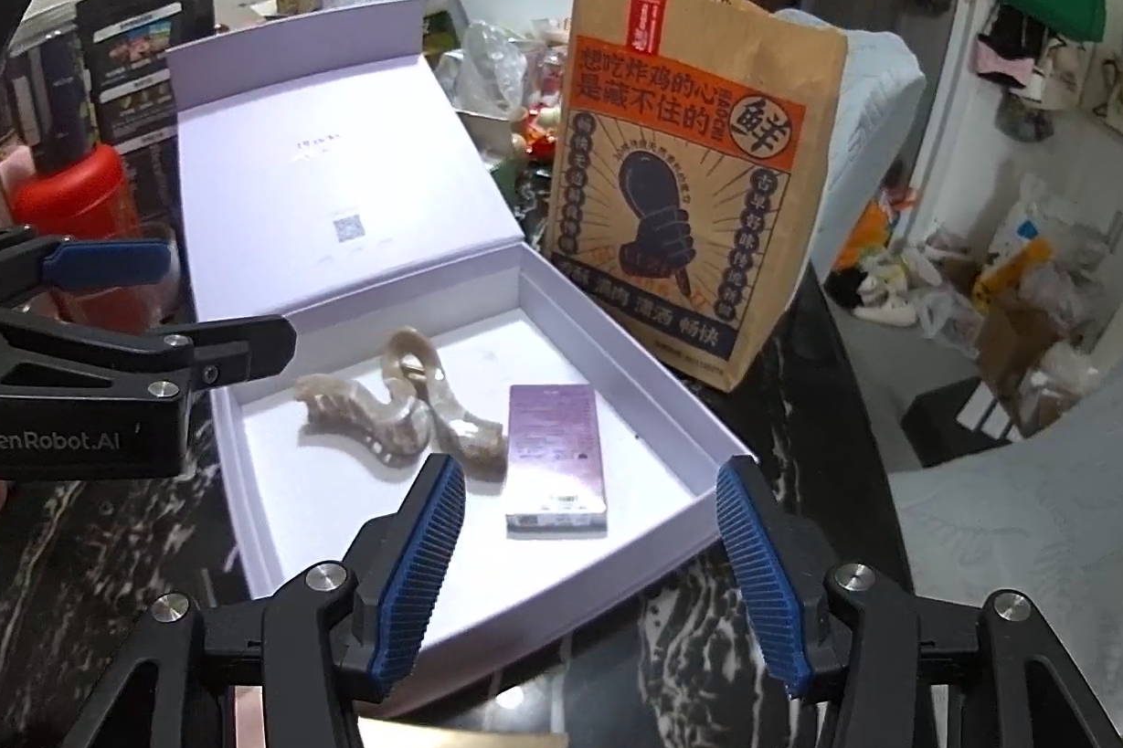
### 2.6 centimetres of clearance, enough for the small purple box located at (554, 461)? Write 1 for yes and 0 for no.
0

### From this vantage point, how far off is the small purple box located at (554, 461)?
28.7 centimetres

